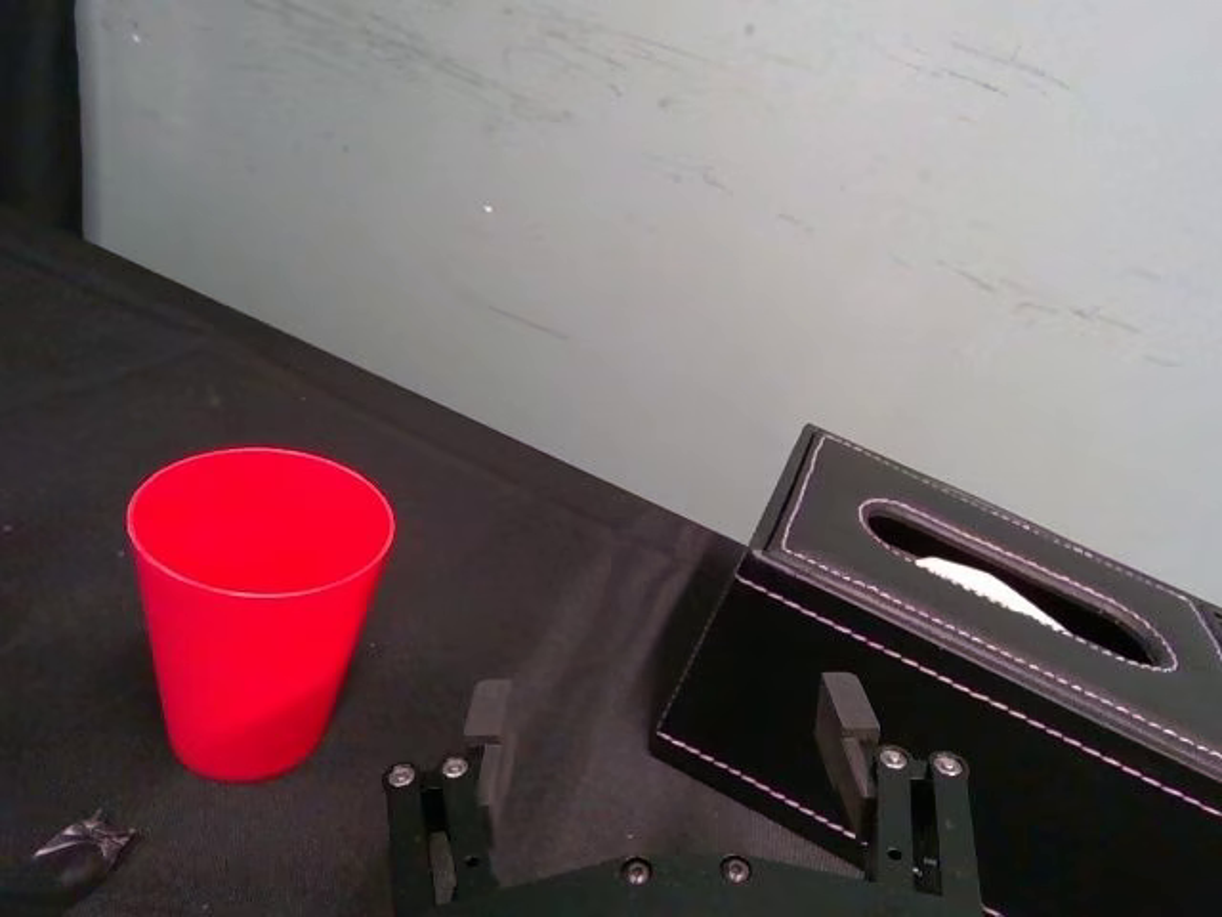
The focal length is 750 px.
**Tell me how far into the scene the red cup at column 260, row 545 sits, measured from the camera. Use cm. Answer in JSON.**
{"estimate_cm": 23.3}

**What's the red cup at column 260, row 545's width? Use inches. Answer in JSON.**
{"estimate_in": 2.1}

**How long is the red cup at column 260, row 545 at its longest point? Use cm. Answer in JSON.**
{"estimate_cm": 9.3}

